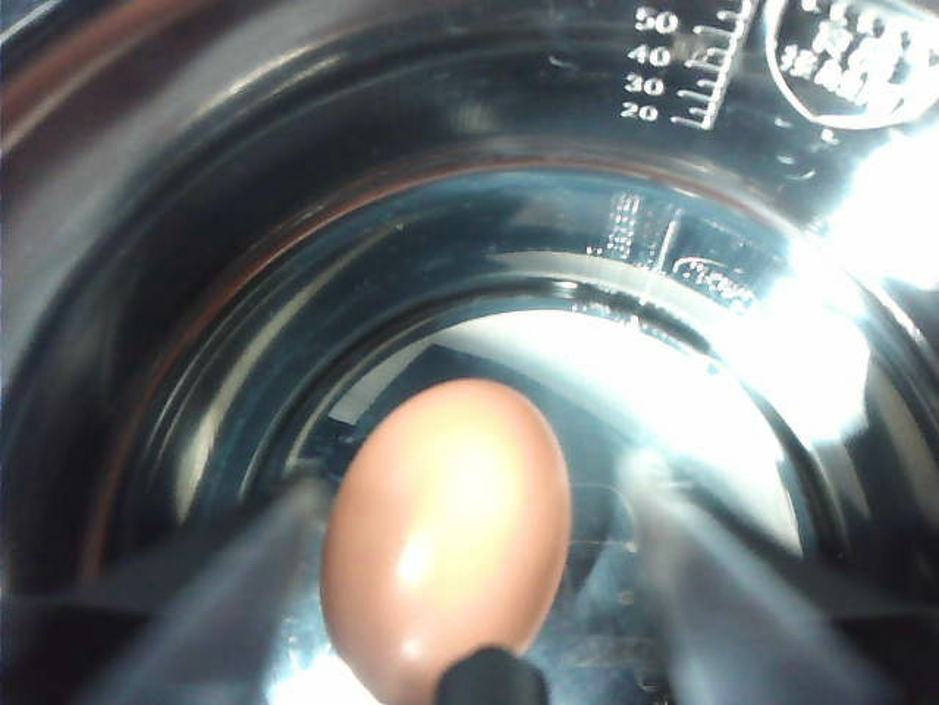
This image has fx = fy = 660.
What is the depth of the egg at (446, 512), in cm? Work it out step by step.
True size ~ 4.6 cm
Edge pixels: (446, 382), (446, 669)
Size in pixels = 669 - 382 = 287 px
Distance from the camera = focal length * true size / size in pixels = 660 * 4.6 / 287 = 10.6 cm
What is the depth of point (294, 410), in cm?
15.4
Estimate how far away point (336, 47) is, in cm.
10.2
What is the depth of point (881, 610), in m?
0.079
